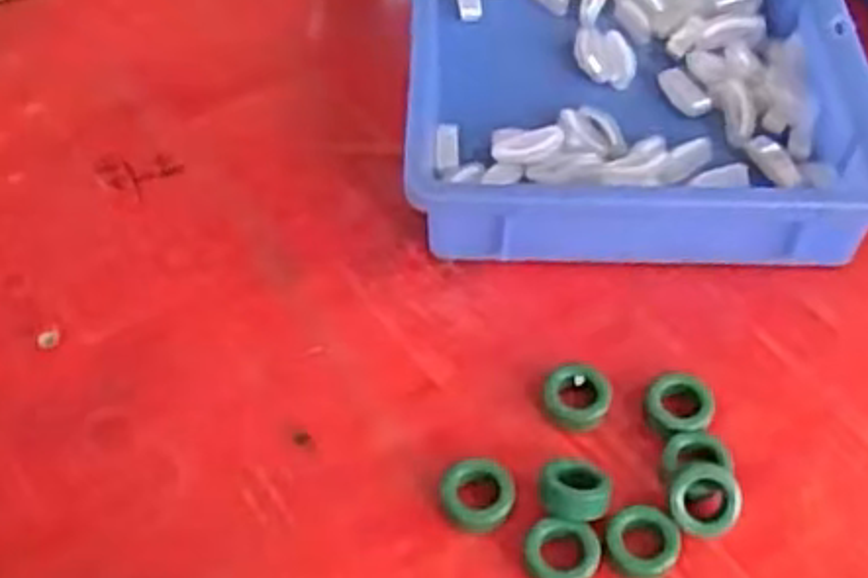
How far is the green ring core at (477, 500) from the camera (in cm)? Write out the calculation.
Edges: (437, 496), (516, 496)
True size ≈ 3.4 cm
Size in the image = 516 - 437 = 79 px
Focal length ≈ 1140 px
Distance = focal length × true size / size in the image = 1140 × 3.4 / 79 = 49.1 cm
